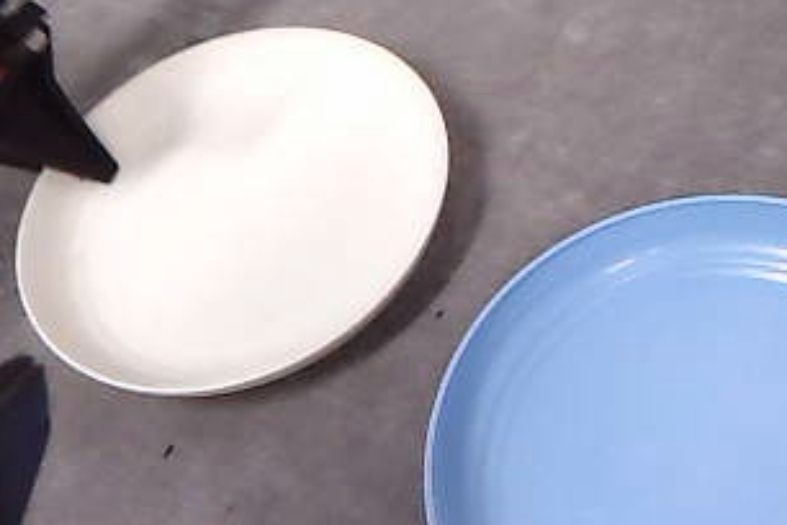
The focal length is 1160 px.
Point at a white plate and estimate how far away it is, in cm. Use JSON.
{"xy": [271, 207], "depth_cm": 54.8}
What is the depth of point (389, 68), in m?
0.561
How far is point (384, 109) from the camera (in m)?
0.556
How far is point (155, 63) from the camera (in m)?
0.663
